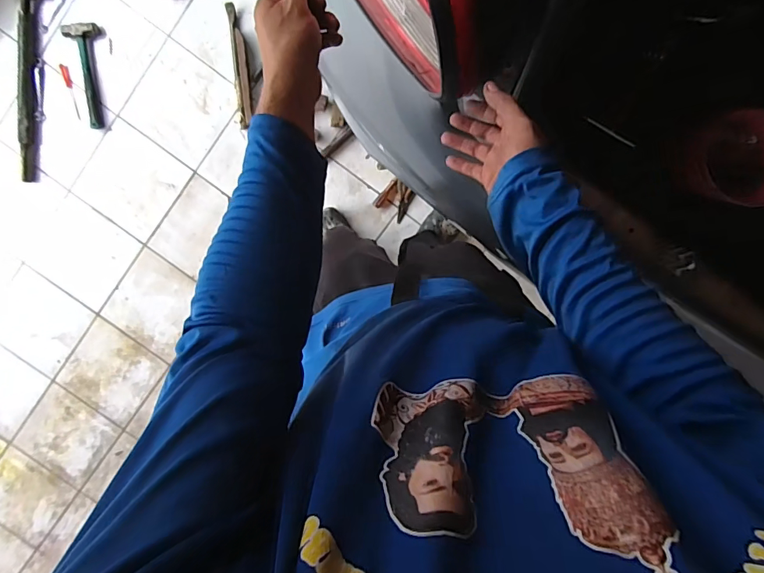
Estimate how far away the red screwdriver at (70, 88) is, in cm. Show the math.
Opposite edges: (62, 63), (80, 119)
Actual span parallel to the image plane ≈ 19.7 cm
Span in pixels = sqrt((80 - 62)^2 + (119 - 63)^2) = 59 px
Focal length ≈ 430 px
Depth = focal length * actual span / span in pixels = 430 * 19.7 / 59 = 143.6 cm
